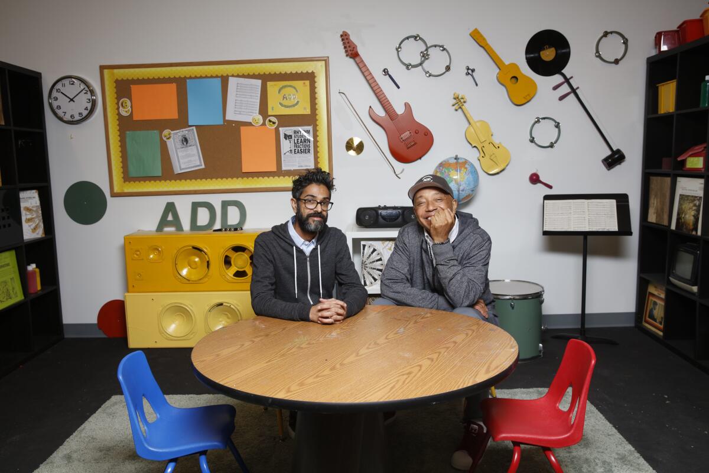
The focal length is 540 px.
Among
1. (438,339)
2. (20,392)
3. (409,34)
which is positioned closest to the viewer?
(438,339)

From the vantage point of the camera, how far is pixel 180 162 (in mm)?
3898

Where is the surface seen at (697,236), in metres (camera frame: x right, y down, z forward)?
(2.05, 0.00, 3.24)

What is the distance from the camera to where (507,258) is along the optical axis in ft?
13.1

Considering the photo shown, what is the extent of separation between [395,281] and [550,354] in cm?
152

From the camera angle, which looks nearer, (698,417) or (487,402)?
(487,402)

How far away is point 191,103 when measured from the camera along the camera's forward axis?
12.6 feet

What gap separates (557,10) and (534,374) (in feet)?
8.09

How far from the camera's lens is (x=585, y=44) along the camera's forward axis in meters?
3.79

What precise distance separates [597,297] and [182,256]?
3.02m

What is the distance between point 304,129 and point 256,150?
14.9 inches

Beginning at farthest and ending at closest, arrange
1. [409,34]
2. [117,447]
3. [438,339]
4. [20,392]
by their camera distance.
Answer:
[409,34]
[20,392]
[117,447]
[438,339]

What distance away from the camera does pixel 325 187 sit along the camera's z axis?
252 cm

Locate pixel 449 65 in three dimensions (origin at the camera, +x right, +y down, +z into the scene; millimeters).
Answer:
(664, -1193, 3795)

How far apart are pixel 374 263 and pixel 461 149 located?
3.39 feet

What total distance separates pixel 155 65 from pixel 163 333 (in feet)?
6.17

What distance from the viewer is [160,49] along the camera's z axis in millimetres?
3818

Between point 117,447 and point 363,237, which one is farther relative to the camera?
point 363,237

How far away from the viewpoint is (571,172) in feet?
12.8

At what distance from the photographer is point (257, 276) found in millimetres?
2436

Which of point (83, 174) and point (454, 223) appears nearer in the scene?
point (454, 223)

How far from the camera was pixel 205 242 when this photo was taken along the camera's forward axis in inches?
145

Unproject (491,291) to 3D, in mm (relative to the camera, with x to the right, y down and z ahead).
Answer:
(874, 351, 3449)
